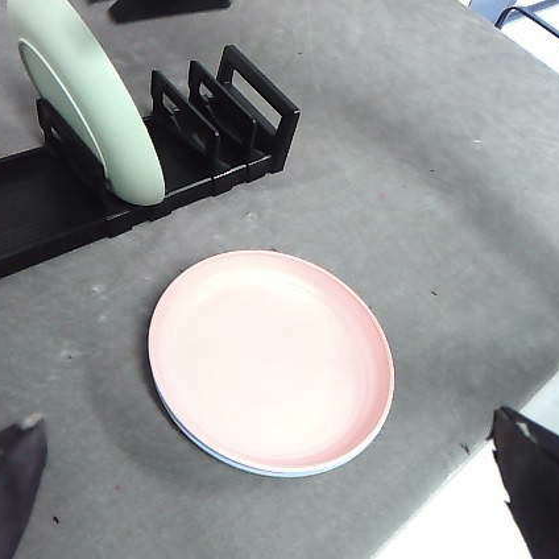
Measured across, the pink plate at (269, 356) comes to 20.1 centimetres.
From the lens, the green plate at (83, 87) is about 41.2 centimetres away.
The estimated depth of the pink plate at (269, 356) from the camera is 50.7 centimetres.
